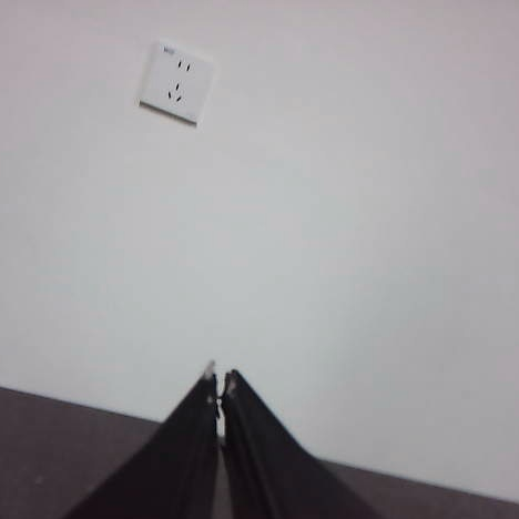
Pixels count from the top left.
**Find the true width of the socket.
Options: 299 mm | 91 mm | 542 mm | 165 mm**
91 mm

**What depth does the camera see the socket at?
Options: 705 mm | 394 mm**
705 mm

